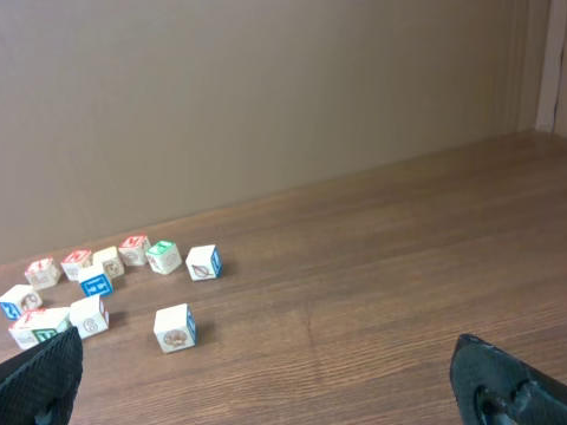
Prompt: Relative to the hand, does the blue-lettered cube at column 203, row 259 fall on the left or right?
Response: Should be left.

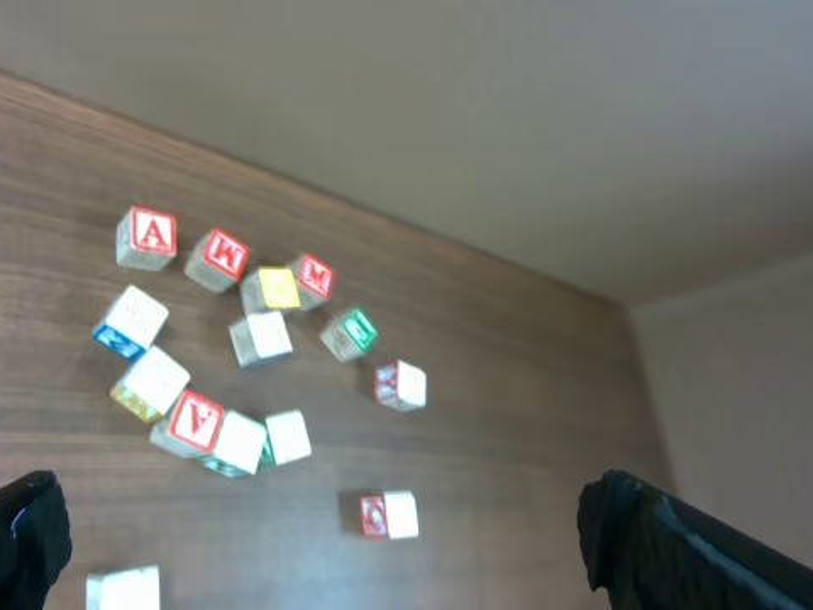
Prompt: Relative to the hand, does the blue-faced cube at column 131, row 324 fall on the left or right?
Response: Should be left.

